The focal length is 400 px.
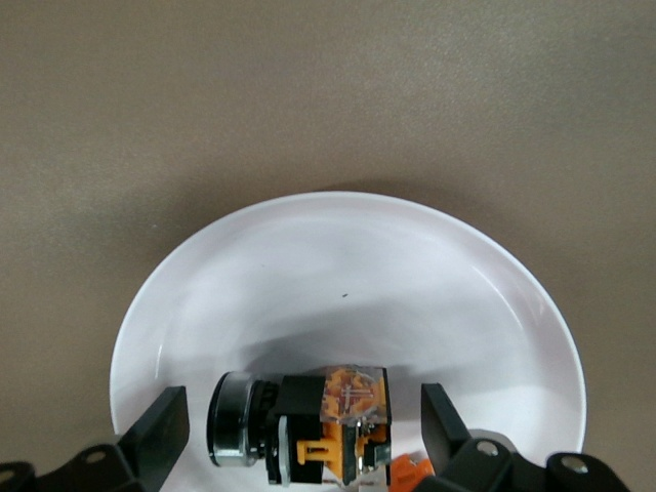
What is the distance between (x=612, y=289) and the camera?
0.153 metres

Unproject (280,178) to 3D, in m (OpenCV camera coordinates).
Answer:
(-0.019, -0.026, 0.153)

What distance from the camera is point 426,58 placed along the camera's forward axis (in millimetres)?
138

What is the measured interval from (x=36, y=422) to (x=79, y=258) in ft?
0.299

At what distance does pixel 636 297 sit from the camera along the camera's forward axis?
15.3cm

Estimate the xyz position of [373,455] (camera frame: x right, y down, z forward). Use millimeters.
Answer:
(15, 73, 138)

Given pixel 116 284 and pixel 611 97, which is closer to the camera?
pixel 611 97

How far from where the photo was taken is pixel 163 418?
0.423 ft

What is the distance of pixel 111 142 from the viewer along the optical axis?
0.506 feet

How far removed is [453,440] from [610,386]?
3.75 inches

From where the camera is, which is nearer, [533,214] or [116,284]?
[533,214]

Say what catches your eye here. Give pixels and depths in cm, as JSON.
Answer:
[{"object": "orange switch", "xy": [329, 424], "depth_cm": 14.1}]

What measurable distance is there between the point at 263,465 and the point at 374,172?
5.47 inches

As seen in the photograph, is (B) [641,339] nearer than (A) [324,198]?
No

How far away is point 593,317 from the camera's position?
0.156 m

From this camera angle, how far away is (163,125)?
151 mm

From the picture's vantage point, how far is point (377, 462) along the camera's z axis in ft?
0.460

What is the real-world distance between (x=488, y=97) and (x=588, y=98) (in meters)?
0.034
